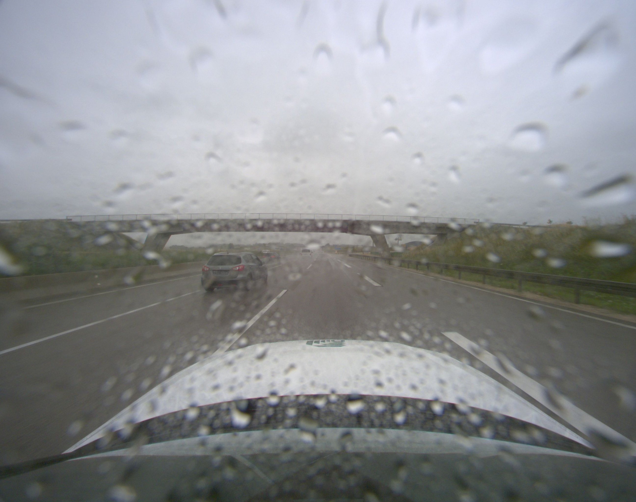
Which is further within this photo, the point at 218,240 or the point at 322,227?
the point at 322,227

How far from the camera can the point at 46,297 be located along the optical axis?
8.40 metres

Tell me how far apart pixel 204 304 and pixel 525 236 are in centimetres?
2032

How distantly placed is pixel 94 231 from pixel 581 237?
6390cm

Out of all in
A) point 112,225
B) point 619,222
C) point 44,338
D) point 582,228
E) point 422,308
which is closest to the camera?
point 44,338

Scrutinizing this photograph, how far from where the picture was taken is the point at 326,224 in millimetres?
43844

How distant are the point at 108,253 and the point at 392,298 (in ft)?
45.5

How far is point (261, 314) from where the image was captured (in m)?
5.77

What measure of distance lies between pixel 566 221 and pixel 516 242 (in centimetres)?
272

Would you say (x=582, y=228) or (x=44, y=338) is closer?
(x=44, y=338)

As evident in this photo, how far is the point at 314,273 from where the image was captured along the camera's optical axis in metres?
17.0

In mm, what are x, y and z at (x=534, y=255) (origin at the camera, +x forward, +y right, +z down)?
(13659, 12179, 314)

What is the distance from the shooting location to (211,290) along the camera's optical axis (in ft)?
22.9

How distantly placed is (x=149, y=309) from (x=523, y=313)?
30.8 ft

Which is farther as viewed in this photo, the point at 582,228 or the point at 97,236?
the point at 97,236

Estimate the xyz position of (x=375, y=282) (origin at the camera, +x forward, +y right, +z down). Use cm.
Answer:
(1129, 253, 156)

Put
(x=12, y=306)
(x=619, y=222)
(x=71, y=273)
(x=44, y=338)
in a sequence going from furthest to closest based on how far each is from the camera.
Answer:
(x=619, y=222) → (x=71, y=273) → (x=12, y=306) → (x=44, y=338)

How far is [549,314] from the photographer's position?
5.56 meters

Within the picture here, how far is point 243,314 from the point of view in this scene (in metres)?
5.79

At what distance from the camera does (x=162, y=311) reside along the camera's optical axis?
643 centimetres

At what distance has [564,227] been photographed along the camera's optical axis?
14.5 m

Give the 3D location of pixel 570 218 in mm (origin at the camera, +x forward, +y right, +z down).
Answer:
(14208, 14832, -1869)

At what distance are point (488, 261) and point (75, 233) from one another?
59.1 m
